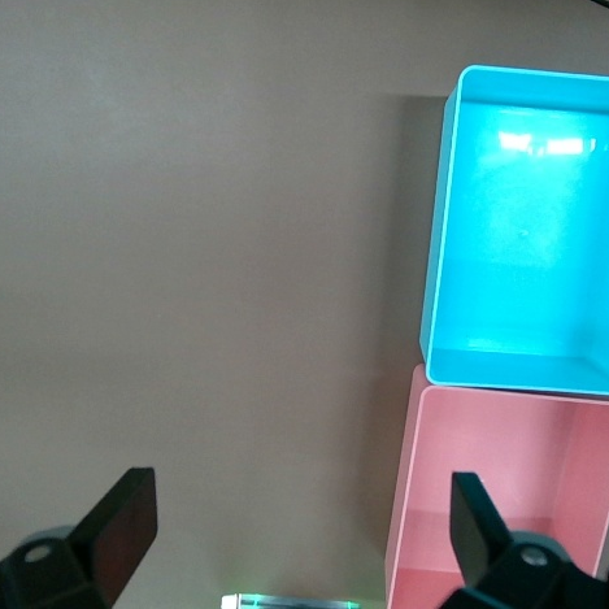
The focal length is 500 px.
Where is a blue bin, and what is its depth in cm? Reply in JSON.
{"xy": [564, 168], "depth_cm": 59.1}
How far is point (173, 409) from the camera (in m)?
0.644
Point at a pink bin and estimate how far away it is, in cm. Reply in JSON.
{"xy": [547, 456], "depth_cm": 66.3}
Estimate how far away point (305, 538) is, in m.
0.686
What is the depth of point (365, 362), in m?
0.635
